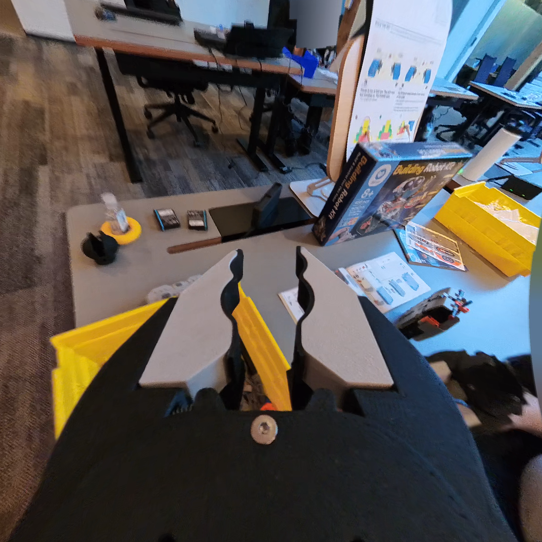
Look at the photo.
> Of the point at (x=236, y=159) and the point at (x=315, y=319), which has the smaller depth?
the point at (x=315, y=319)
> Is the yellow bin at (x=258, y=328) at less than 0.5m from the camera?
yep
> Please tell me the depth of the dark slab at (x=258, y=217) as seen from the camera. Report lengths in m.
0.515m
> Estimate depth: the open instruction booklet at (x=384, y=278). Report lengths in m.
0.531m
> Estimate how far from the lens the brown rod at (x=193, y=246) is. Report lengths in m.
0.485m
